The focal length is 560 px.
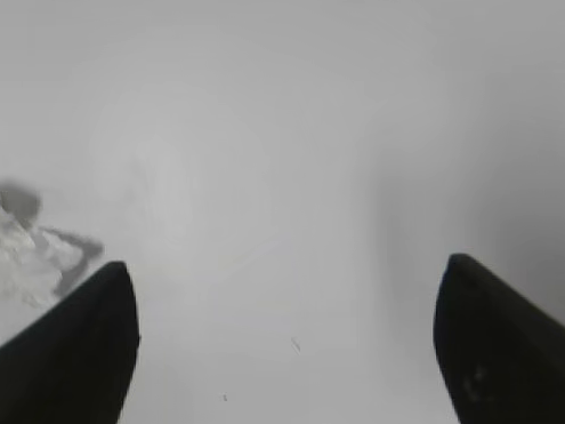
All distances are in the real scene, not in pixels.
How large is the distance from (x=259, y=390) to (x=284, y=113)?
180 mm

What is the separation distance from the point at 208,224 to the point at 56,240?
0.094m

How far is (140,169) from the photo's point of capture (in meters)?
0.365

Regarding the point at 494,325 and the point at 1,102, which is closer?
the point at 494,325

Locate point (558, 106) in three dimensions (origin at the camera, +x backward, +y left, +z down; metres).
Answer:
(-0.346, -0.172, -0.065)

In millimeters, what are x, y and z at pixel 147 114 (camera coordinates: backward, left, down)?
(-362, 87, -63)

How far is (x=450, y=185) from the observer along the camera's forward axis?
1.156 ft

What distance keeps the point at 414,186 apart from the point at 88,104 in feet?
0.711

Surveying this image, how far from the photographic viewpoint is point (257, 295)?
0.366 metres

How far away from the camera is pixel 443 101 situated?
0.350 m

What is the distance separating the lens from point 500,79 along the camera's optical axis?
13.65 inches

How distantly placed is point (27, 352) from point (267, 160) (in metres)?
0.280

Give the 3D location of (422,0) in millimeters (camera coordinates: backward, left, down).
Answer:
(-347, -88, -133)

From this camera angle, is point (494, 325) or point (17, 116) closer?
point (494, 325)

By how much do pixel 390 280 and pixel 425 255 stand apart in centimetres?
2.7

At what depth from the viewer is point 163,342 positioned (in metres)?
0.372

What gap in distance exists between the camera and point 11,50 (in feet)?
1.200

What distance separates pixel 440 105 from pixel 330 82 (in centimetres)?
7.1

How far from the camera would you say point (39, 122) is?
0.367 meters

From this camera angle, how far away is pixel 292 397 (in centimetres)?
36.9

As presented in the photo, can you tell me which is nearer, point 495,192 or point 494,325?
point 494,325
